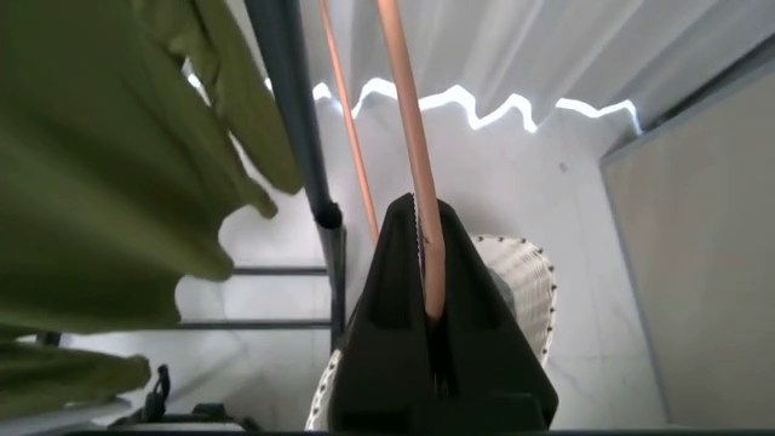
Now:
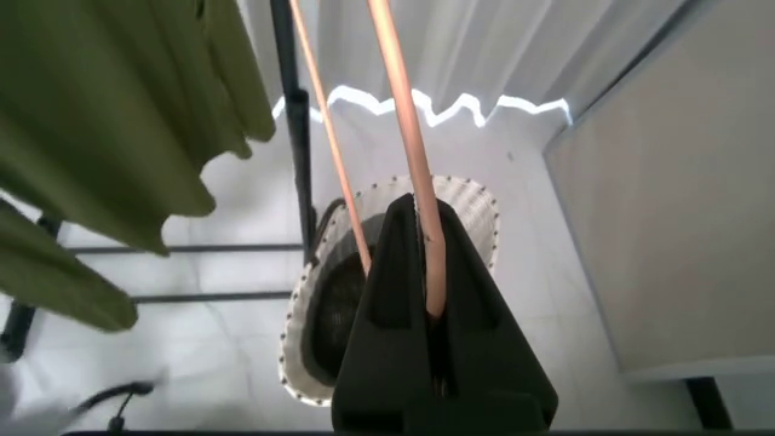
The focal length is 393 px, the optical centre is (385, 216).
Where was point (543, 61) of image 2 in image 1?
[614, 63]
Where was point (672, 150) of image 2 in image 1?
[769, 191]
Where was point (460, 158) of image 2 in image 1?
[506, 169]
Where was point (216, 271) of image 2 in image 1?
[240, 297]
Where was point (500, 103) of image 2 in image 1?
[556, 106]
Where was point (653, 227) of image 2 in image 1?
[730, 275]
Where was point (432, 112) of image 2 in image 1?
[476, 113]
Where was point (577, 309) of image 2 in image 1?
[625, 348]
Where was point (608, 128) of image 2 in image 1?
[685, 147]
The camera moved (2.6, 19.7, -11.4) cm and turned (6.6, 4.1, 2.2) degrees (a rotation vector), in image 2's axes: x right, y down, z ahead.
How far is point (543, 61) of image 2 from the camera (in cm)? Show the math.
In image 1: (614, 63)
Lens distortion: small
With the camera's turn undone = (614, 63) rotated by (-6.6, -4.1, -2.2) degrees = (566, 110)
Disparity in y = 110 - 61 = 49 px
Pixels from centre = 110 - 216 = -106 px
Depth = (focal length * move down - pixels from centre * move ahead) / disparity = (393 * 19.7 - (-106) * (-11.4)) / 49 = (7742.1 - 1208.4) / 49 = 6533.7 / 49 = 133.3 cm
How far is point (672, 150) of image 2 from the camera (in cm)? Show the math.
In image 1: (769, 191)
Lens distortion: small
With the camera's turn undone = (769, 191) rotated by (-6.6, -4.1, -2.2) degrees = (716, 223)
Disparity in y = 223 - 150 = 73 px
Pixels from centre = 223 - 216 = 7 px
Depth = (focal length * move down - pixels from centre * move ahead) / disparity = (393 * 19.7 - 7 * (-11.4)) / 73 = (7742.1 - (-79.8)) / 73 = 7821.9 / 73 = 107.1 cm
